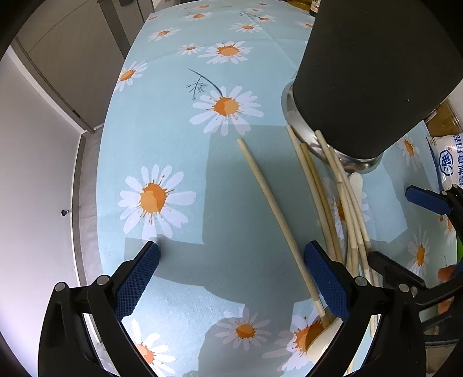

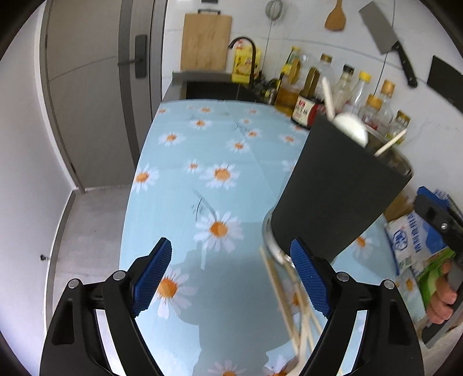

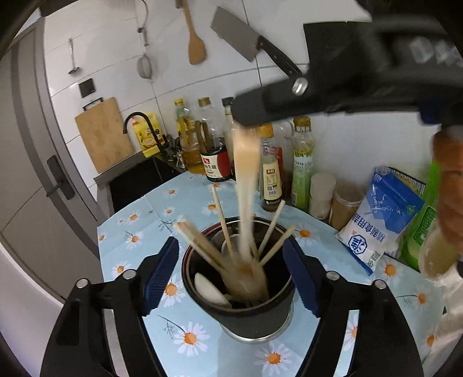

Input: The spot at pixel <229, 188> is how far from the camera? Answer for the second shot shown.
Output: approximately 27.6 cm
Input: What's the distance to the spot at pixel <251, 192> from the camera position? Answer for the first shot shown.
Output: approximately 12.2 cm
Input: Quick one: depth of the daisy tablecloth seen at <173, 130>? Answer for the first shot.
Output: approximately 13.7 cm
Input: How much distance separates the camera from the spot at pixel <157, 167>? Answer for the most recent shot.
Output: approximately 95.4 cm
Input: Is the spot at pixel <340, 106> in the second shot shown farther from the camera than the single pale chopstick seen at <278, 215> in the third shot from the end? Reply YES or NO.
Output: YES
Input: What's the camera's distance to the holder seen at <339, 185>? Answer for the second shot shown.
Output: approximately 11.3 cm
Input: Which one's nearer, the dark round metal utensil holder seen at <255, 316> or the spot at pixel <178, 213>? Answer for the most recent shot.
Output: the dark round metal utensil holder seen at <255, 316>
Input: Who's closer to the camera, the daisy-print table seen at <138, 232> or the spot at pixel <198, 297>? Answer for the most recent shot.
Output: the spot at pixel <198, 297>
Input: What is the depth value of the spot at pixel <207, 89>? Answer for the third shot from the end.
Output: approximately 15.0 cm
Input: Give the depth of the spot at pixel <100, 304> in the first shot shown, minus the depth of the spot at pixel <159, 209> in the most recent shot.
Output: -45.4 cm
